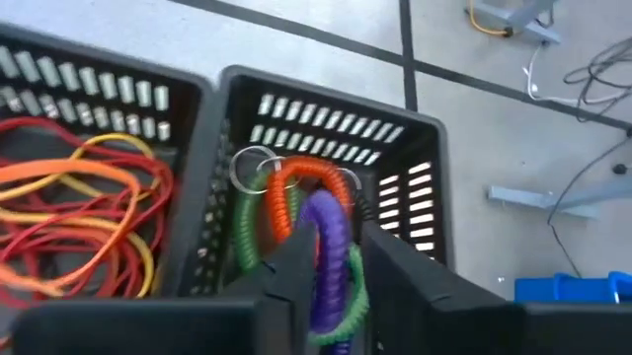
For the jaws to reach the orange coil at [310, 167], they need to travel 12 mm left, 3 mm up and 64 mm forward.
